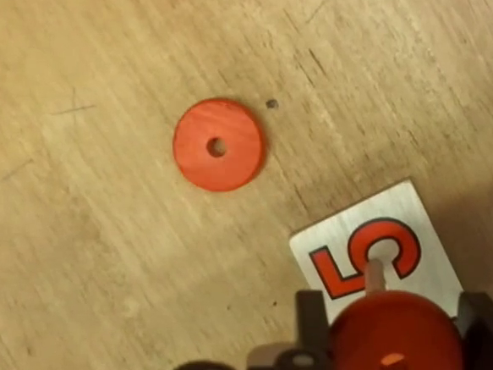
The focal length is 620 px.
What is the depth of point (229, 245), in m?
0.262
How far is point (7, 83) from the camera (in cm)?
26.3
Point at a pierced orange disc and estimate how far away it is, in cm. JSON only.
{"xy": [216, 134], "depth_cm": 24.3}
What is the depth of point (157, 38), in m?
0.250
